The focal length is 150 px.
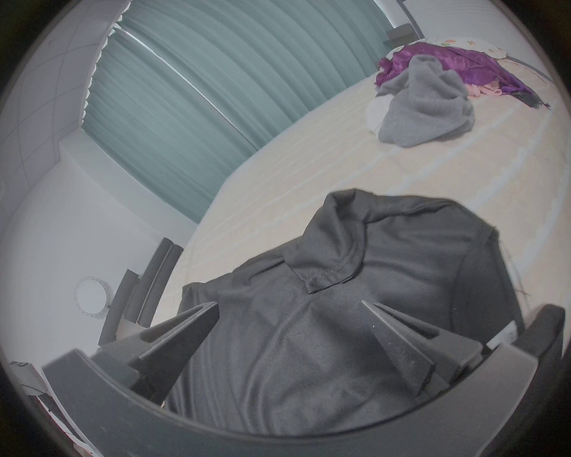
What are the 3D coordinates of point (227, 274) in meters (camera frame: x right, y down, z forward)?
(-0.119, 0.094, 0.300)

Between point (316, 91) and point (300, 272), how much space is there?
1438 mm

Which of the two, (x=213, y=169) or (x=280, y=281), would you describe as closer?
(x=280, y=281)

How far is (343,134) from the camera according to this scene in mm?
350

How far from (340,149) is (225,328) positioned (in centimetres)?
41.5

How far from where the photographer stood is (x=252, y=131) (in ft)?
4.150

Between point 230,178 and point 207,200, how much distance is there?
93.5 centimetres

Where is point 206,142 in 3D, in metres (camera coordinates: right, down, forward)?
(-0.799, -0.873, 1.337)

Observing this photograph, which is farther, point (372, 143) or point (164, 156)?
point (164, 156)

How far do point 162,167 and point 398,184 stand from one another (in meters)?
2.272

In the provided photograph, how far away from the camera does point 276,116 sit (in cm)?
116.7

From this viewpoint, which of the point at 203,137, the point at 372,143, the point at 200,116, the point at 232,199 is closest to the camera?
the point at 372,143

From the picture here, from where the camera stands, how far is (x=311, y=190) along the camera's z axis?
0.288 m

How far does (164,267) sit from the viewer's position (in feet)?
5.575

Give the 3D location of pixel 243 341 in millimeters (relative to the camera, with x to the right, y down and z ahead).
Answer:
(-56, 151, 175)

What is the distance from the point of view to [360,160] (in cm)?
24.4

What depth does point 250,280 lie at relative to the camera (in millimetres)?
241

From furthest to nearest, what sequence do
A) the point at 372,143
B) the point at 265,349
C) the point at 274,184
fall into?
the point at 274,184
the point at 372,143
the point at 265,349

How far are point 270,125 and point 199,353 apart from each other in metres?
1.535

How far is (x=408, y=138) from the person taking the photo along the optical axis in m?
0.177

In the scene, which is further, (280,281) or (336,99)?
(336,99)

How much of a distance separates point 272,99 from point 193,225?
2076 millimetres

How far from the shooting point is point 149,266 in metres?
1.561
